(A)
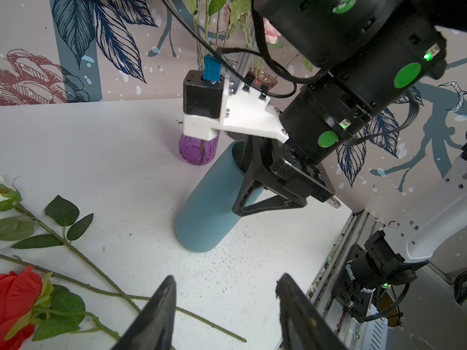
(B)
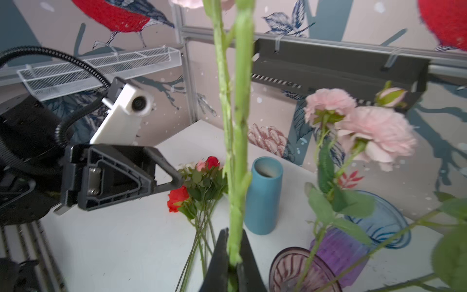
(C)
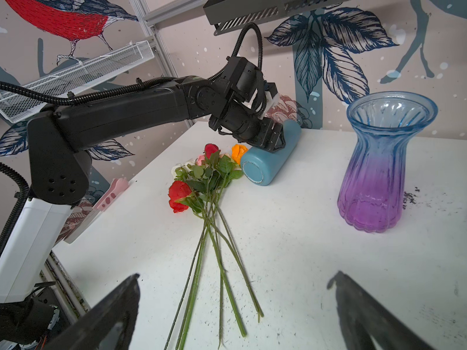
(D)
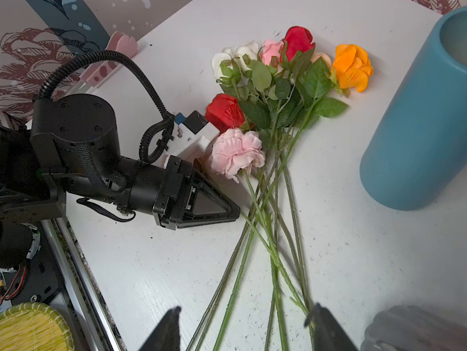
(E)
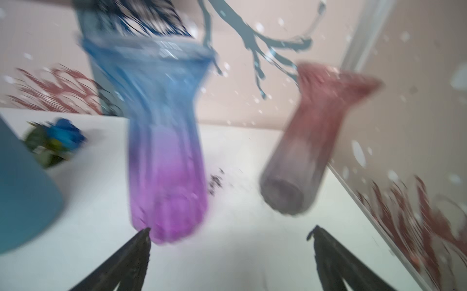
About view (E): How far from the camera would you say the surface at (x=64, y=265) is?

That's 19.0 cm.

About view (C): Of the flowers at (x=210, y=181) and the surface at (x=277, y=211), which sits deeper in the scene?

Farther: the flowers at (x=210, y=181)

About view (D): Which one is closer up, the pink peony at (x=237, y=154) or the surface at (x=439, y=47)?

Going with the surface at (x=439, y=47).

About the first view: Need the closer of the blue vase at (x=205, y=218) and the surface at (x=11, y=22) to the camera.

Closer: the blue vase at (x=205, y=218)

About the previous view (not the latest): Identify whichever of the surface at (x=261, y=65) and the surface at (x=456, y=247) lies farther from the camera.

I'd go with the surface at (x=261, y=65).

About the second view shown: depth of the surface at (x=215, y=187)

56.3 cm.

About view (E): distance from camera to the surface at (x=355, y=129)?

Roughly 41.6 cm.

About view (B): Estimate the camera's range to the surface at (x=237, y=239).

Maybe 7.1 cm.

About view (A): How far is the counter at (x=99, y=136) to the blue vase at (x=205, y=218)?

~37.0 cm

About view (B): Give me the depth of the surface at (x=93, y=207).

17.2 cm from the camera.

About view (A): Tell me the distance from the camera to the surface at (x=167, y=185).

The depth is 46.2 cm.

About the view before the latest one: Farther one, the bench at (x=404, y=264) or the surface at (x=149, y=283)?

The surface at (x=149, y=283) lies farther out.

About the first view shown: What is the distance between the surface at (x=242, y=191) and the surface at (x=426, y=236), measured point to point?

Approximately 35.2 cm.

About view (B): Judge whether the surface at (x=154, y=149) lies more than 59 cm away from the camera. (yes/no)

No

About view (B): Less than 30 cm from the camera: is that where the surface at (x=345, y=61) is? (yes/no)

No

